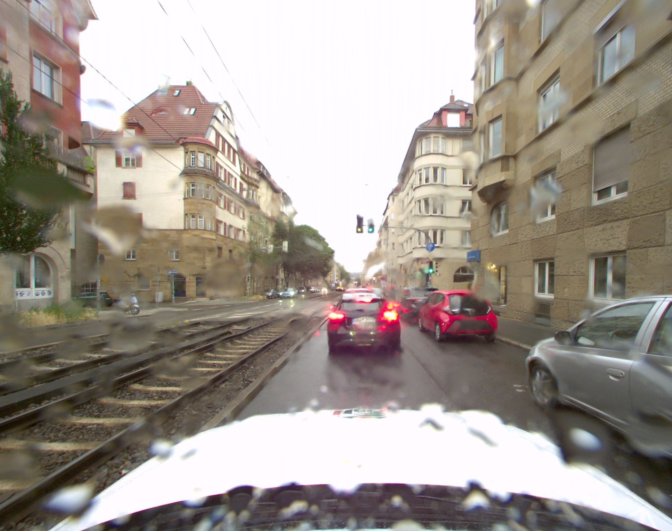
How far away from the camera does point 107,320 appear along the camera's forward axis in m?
15.3

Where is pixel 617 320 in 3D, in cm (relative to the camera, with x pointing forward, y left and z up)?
(282, -262, -51)

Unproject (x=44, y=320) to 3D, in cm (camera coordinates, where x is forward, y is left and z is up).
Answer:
(1263, 1086, -205)

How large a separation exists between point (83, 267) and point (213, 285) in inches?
578

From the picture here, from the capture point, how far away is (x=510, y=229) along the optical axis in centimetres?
1402

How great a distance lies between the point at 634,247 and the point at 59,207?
18798 millimetres

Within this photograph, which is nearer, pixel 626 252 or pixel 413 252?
pixel 626 252

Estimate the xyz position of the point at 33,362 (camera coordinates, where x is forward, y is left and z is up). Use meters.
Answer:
(7.10, 6.36, -2.05)

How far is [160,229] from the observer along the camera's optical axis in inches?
1409

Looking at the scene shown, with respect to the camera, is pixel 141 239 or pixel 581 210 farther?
pixel 141 239

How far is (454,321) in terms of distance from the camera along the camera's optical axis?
8.62m

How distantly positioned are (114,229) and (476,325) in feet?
128

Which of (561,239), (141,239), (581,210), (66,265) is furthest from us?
(141,239)

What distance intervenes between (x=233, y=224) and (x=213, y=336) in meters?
35.7

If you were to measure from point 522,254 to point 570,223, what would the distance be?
3.14m

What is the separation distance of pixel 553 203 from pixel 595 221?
2.78 metres

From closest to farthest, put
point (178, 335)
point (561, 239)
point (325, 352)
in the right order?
point (325, 352) < point (561, 239) < point (178, 335)

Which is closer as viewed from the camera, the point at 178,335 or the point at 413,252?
the point at 178,335

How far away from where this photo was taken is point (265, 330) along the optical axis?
12.6 metres

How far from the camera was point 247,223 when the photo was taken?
1922 inches

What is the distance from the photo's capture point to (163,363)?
6640 millimetres

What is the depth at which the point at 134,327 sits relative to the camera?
42.4 ft

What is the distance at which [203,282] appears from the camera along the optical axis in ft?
146
